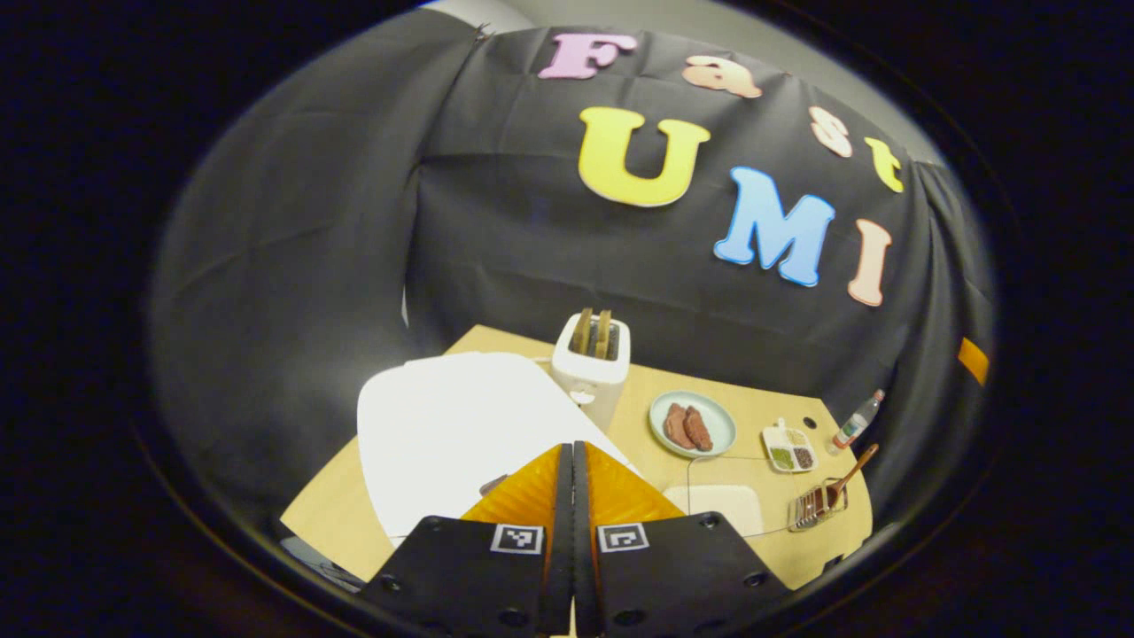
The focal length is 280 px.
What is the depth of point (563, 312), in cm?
84.0
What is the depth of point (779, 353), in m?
0.706
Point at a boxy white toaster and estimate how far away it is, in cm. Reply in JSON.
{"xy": [588, 375], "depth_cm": 45.8}
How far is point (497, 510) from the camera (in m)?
0.079
